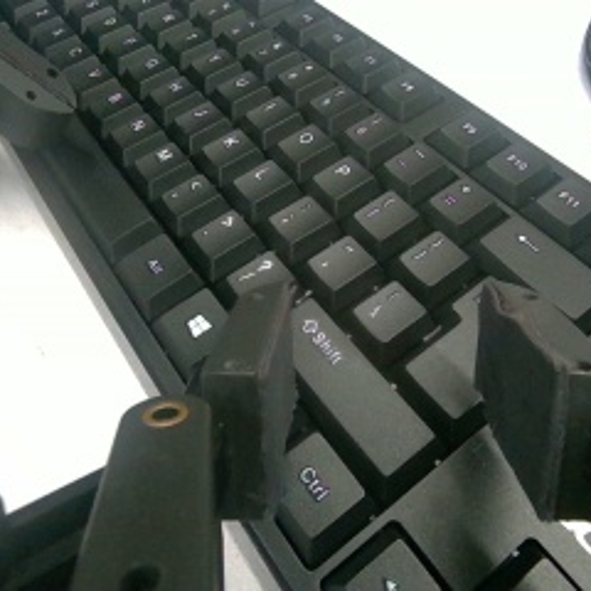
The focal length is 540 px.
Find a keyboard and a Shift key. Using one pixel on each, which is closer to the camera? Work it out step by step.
Keyboard: pixel (272, 158), depth ≈ 16.8 cm
Shift key: pixel (380, 437), depth ≈ 11.3 cm
Compare the depths: 11.3 < 16.8
Answer: Shift key
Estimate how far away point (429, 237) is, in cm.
14.0
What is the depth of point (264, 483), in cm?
7.3
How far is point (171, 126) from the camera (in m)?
0.18
